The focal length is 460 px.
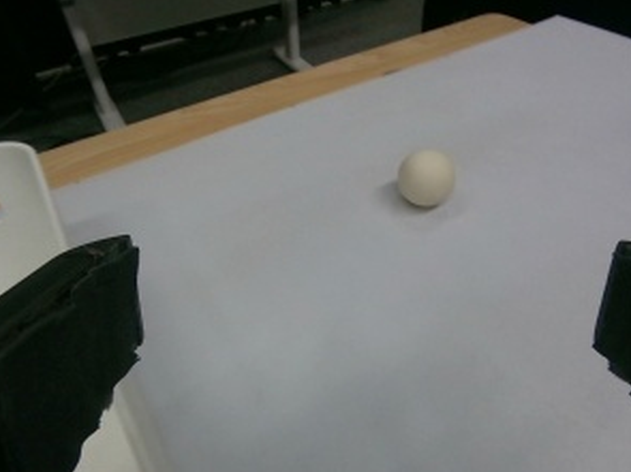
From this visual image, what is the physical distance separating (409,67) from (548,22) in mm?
198

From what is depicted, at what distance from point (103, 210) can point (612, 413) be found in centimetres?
33.7

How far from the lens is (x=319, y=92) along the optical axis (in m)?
0.501

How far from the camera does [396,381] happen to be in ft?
0.773

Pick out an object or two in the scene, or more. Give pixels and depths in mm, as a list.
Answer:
- ball (426,176): 308 mm

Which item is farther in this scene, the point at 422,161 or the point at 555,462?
the point at 422,161

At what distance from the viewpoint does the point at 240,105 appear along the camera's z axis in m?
0.485

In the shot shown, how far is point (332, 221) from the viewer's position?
12.71 inches

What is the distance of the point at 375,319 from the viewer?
263mm

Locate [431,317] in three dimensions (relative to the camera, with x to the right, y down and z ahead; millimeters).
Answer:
(66, 47, 264)

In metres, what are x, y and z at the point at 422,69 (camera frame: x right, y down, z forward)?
(0.114, -0.177, 0.490)

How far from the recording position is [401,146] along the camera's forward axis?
15.23 inches

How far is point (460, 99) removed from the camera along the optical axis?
441mm

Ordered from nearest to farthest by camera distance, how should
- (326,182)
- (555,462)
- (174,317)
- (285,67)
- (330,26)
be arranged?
(555,462), (174,317), (326,182), (285,67), (330,26)

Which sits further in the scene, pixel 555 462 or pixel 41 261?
pixel 41 261

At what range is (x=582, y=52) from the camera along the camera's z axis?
0.511 meters

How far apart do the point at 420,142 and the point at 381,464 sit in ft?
0.874

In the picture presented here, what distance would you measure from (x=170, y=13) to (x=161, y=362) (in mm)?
1672
